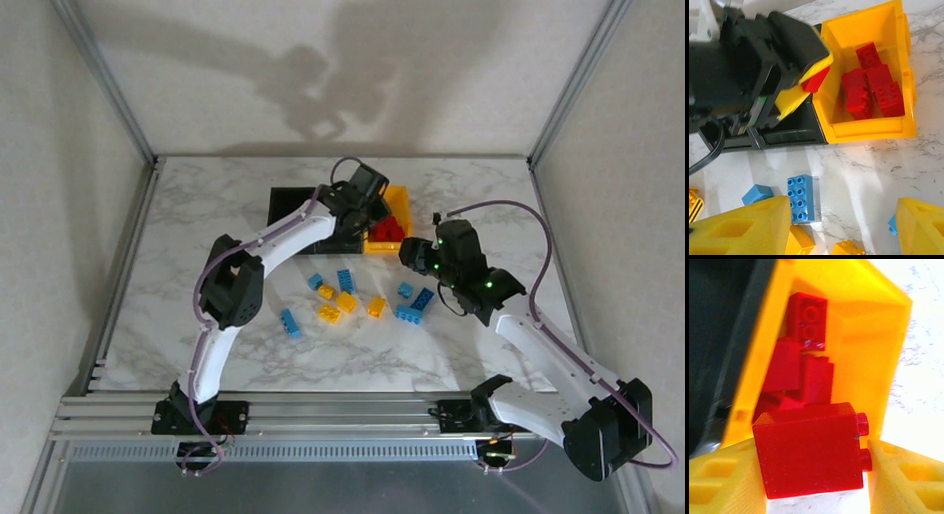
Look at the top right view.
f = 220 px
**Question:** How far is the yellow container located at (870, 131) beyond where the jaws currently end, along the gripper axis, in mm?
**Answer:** 178 mm

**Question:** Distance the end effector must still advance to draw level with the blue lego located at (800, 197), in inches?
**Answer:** 6.3 in

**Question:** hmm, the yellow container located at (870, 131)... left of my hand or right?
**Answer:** right

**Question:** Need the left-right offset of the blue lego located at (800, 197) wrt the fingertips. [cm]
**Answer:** 6.1 cm left

